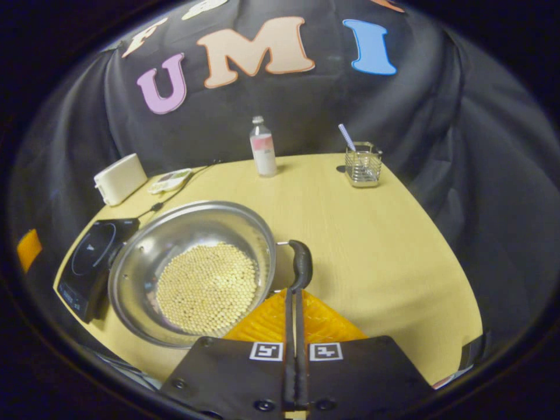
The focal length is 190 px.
Give the 3D distance separating the spot at pixel (x=292, y=170) and the pot at pixel (x=193, y=271). Answer in cm. Number only. 41.7
From this vantage point, how far off is the pot at pixel (x=193, y=271) (cm)? Number only. 27.1
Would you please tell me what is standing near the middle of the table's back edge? A clear bottle with a pinkish label
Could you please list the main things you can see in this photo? A metal pan of small pale pieces, a black cooktop, a bottle, a wire basket, a white box-shaped item, a table, colourful letters on dark cloth, and a gripper.
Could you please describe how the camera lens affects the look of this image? Strong fisheye distortion with dark corners
